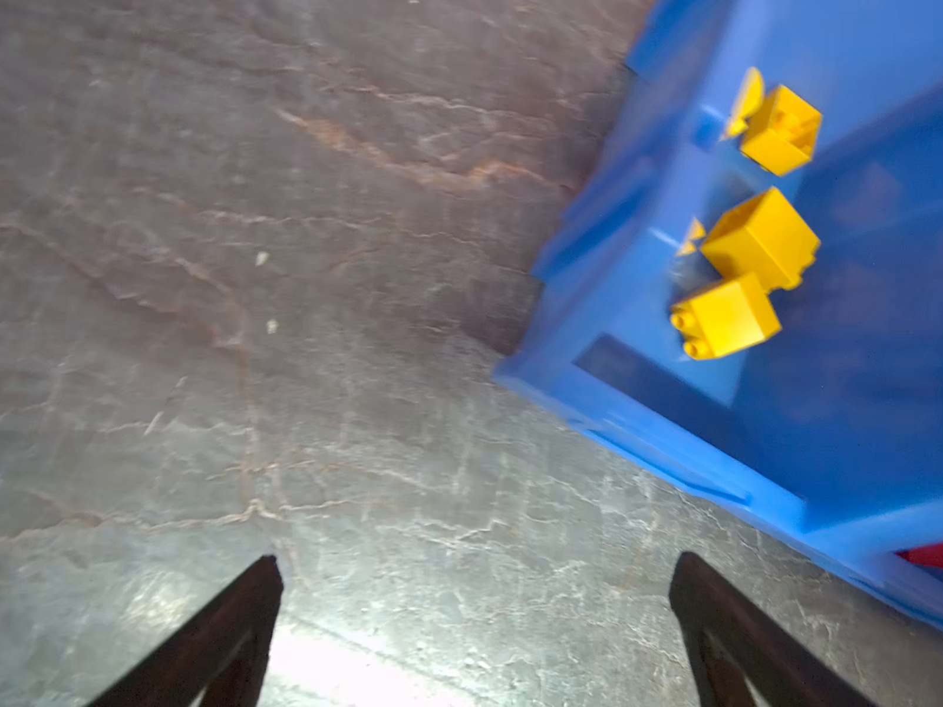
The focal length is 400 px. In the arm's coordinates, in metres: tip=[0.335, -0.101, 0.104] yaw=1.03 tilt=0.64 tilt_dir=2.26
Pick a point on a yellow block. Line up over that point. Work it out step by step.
Yellow block: pixel (725, 320)
Going straight down, the gripper lands at: (423, 494)
Offset right in the picture ≈ 0.150 m
Offset up in the picture ≈ 0.078 m
Picture right, in the arm's axes = (cos(yaw), sin(yaw)) = (cos(1.03), sin(1.03)) = (0.515, 0.857)
Picture up, in the arm's axes = (-sin(yaw), cos(yaw)) = (-0.857, 0.515)
Move = offset right × picture right + offset up × picture up = 0.150 × (0.515, 0.857) + 0.078 × (-0.857, 0.515) = (0.010, 0.169) m
New position = tip + move = (0.335, -0.101) + (0.010, 0.169) = (0.345, 0.068) m
Distance to move = √(0.010² + 0.169²) = 0.169 m
Lined up to begin with (within 0.02 m)? 0.169 ≥ 0.02, so no
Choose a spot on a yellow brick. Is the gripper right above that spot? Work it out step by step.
Yellow brick: pixel (781, 136)
Going straight down, the gripper lands at: (423, 494)
Offset right in the picture ≈ 0.202 m
Offset up in the picture ≈ 0.183 m
Picture right, in the arm's axes = (cos(yaw), sin(yaw)) = (cos(1.03), sin(1.03)) = (0.515, 0.857)
Picture up, in the arm's axes = (-sin(yaw), cos(yaw)) = (-0.857, 0.515)
Move = offset right × picture right + offset up × picture up = 0.202 × (0.515, 0.857) + 0.183 × (-0.857, 0.515) = (-0.053, 0.267) m
New position = tip + move = (0.335, -0.101) + (-0.053, 0.267) = (0.282, 0.166) m
Distance to move = √((-0.053)² + 0.267²) = 0.272 m
Lined up (within 0.02 m)? 0.272 ≥ 0.02, so no
